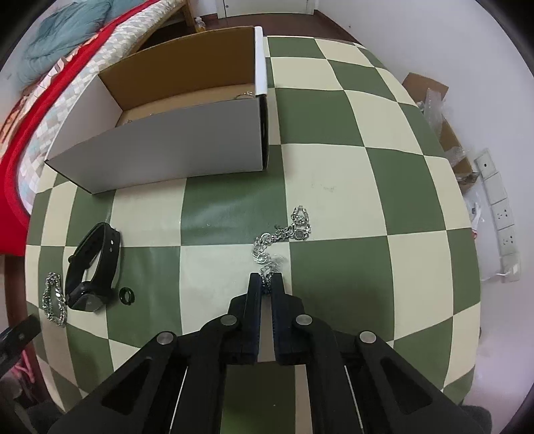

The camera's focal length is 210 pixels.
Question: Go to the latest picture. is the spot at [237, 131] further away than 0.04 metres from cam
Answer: Yes.

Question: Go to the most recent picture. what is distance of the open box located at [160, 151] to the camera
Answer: 0.113 metres.

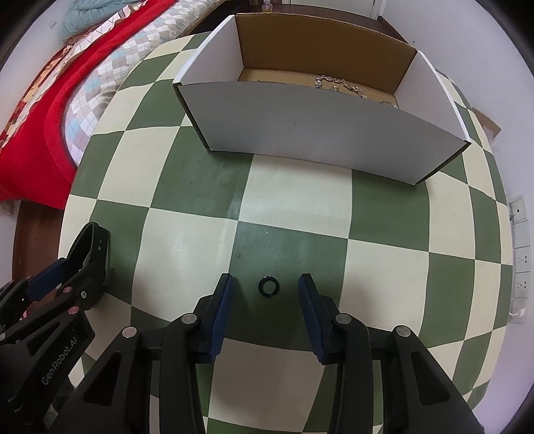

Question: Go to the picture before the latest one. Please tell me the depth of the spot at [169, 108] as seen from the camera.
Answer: 0.172 metres.

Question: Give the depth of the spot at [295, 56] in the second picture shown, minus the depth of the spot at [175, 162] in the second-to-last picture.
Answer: 0.020 metres.

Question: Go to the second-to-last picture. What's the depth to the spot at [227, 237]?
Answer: 0.135 metres.

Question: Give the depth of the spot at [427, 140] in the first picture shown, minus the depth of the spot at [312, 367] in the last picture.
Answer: 0.047 metres.

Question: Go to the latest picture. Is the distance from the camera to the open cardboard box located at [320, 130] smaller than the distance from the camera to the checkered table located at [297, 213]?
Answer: Yes.

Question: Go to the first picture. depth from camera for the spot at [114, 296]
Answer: 0.124 metres.

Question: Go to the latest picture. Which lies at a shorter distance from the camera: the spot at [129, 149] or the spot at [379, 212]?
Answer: The spot at [379, 212].

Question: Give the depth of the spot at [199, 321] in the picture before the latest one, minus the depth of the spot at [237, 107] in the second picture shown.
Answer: 0.020 metres.

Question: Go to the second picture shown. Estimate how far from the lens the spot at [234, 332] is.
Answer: 0.121 metres.

